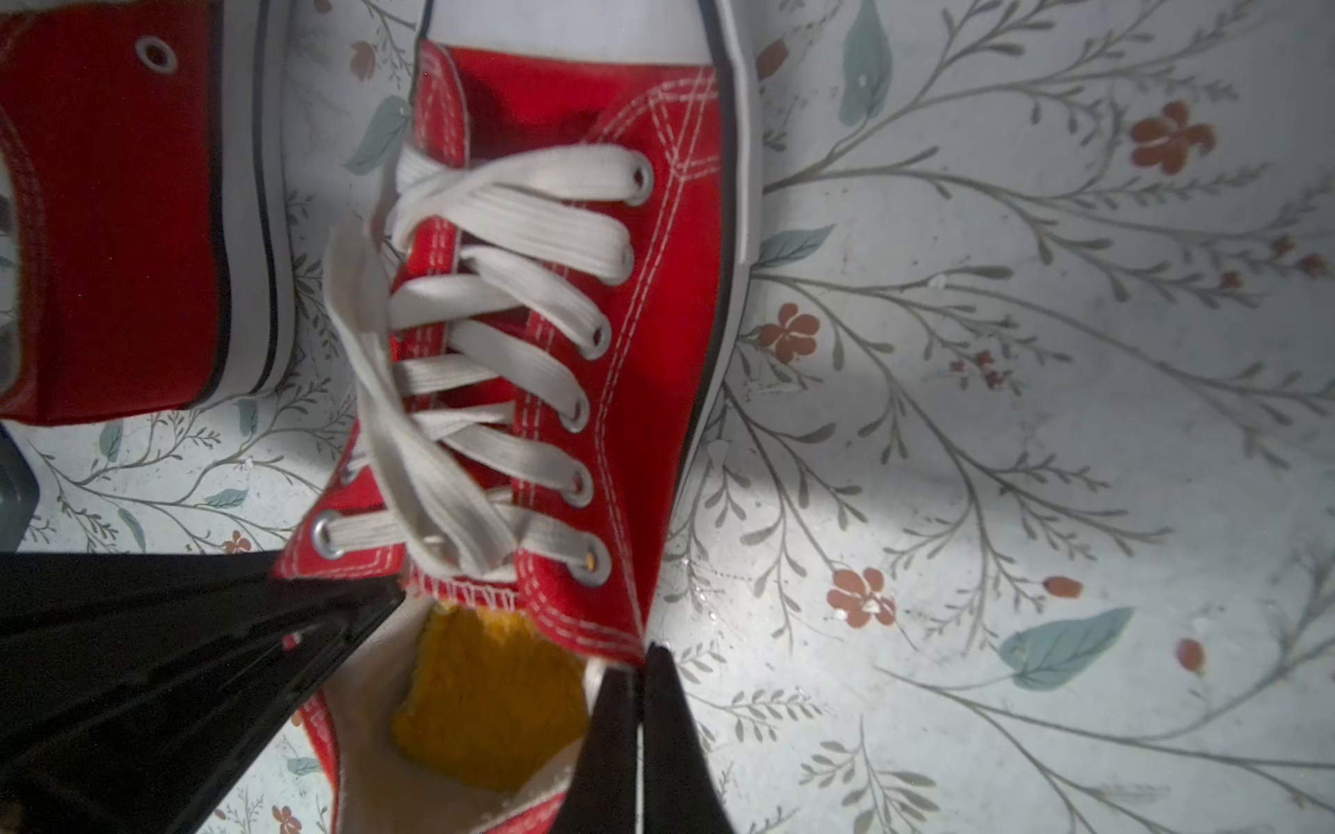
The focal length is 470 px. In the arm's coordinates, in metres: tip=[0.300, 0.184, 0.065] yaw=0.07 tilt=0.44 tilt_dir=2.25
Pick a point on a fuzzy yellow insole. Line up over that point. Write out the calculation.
Fuzzy yellow insole: pixel (494, 710)
Spot straight below the gripper: (696, 558)
Gap right in the image ~ -0.055 m
Gap up in the image ~ -0.038 m
Image right, in the arm's axes = (cos(yaw), sin(yaw)) = (cos(0.07), sin(0.07)) = (0.998, 0.070)
Image up, in the arm's axes = (-sin(yaw), cos(yaw)) = (-0.070, 0.998)
Move = gap right * image right + gap up * image up = -0.055 * (0.998, 0.070) + (-0.038) * (-0.070, 0.998) = (-0.052, -0.042) m
Target = tip + move = (0.300, 0.184) + (-0.052, -0.042) = (0.248, 0.142) m
Length of the move = sqrt((-0.052)**2 + (-0.042)**2) = 0.067 m
Lined up before moving (within 0.02 m)? 0.067 >= 0.02, so no
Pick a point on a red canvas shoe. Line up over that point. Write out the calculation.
Red canvas shoe: pixel (141, 91)
Spot straight below the gripper: (696, 558)
Gap right in the image ~ -0.151 m
Gap up in the image ~ 0.128 m
Image right, in the arm's axes = (cos(yaw), sin(yaw)) = (cos(0.07), sin(0.07)) = (0.998, 0.070)
Image up, in the arm's axes = (-sin(yaw), cos(yaw)) = (-0.070, 0.998)
Move = gap right * image right + gap up * image up = -0.151 * (0.998, 0.070) + 0.128 * (-0.070, 0.998) = (-0.160, 0.117) m
Target = tip + move = (0.300, 0.184) + (-0.160, 0.117) = (0.140, 0.301) m
Length of the move = sqrt((-0.160)**2 + 0.117**2) = 0.198 m
Lined up before moving (within 0.02 m)? 0.198 >= 0.02, so no
